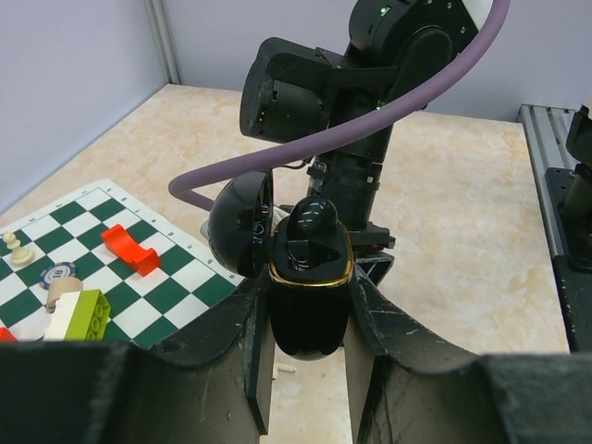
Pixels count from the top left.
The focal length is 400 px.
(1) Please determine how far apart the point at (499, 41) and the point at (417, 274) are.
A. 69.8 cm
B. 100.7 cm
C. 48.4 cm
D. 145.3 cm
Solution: C. 48.4 cm
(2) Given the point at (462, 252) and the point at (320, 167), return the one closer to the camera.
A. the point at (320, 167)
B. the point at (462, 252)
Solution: A. the point at (320, 167)
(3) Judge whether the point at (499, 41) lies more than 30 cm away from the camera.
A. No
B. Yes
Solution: B. Yes
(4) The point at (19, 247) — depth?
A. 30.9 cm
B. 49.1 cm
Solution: B. 49.1 cm
